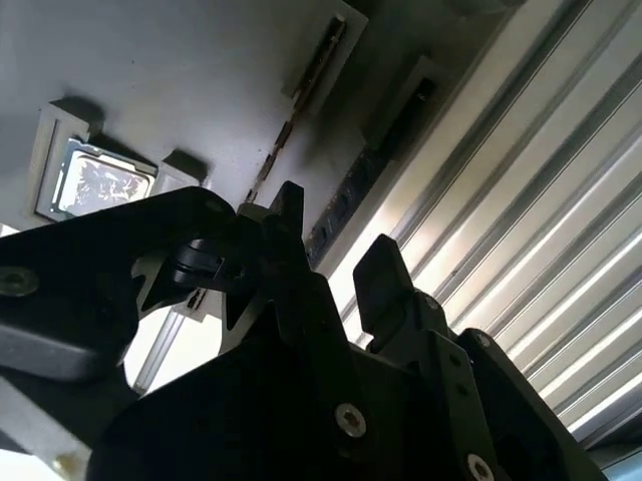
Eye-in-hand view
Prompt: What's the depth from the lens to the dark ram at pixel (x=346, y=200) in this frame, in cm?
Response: 16.8 cm

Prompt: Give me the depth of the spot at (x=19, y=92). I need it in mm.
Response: 158 mm

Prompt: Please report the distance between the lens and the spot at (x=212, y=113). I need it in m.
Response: 0.162 m

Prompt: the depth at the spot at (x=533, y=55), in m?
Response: 0.156 m

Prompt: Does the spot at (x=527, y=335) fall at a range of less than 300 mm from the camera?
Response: yep

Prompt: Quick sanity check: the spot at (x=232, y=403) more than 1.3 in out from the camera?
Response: yep

